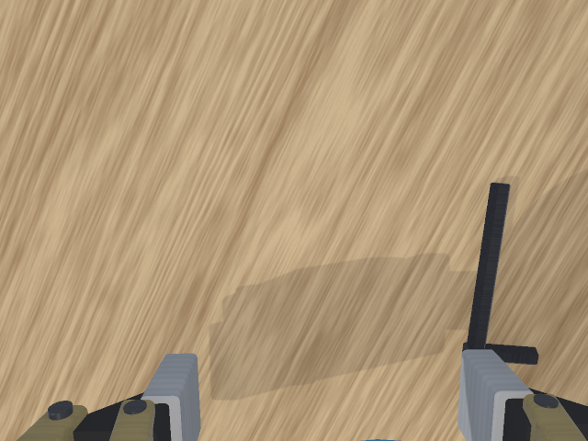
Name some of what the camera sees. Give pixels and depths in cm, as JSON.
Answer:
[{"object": "hex key", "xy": [489, 282], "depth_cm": 12.4}]

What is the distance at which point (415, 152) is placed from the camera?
123 mm

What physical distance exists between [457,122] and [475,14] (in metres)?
0.027

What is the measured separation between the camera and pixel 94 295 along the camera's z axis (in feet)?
0.426

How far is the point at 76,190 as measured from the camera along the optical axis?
4.92 inches

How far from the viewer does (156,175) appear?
0.407ft

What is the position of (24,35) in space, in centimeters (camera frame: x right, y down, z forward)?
(-6.8, -4.7, 11.8)

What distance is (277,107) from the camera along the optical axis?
121 mm

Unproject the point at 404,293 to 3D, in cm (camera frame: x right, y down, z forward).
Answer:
(3.1, 2.0, 12.9)

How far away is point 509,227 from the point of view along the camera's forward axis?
12.6 cm

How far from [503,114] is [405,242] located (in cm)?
4.1

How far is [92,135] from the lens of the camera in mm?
122

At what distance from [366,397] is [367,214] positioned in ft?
0.174

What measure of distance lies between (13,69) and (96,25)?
2.5 cm

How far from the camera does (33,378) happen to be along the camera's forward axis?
0.134m
